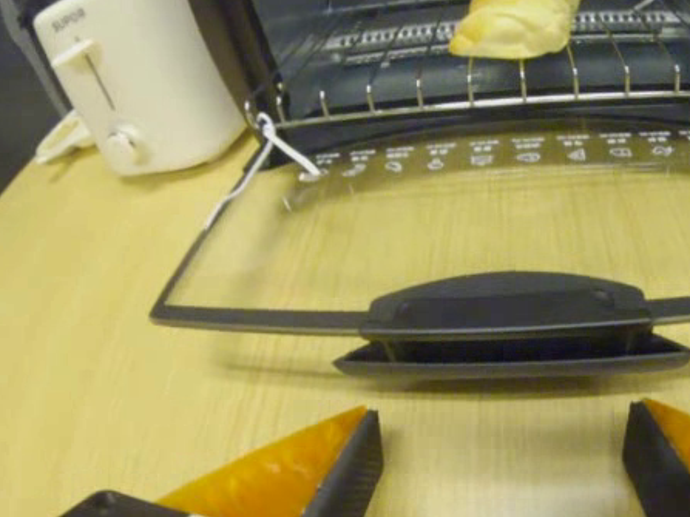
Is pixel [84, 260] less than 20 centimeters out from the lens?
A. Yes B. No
B
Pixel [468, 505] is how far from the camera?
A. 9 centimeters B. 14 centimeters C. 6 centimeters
B
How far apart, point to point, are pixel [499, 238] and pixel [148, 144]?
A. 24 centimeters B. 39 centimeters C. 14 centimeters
A
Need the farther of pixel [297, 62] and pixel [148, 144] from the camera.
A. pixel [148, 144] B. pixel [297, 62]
A
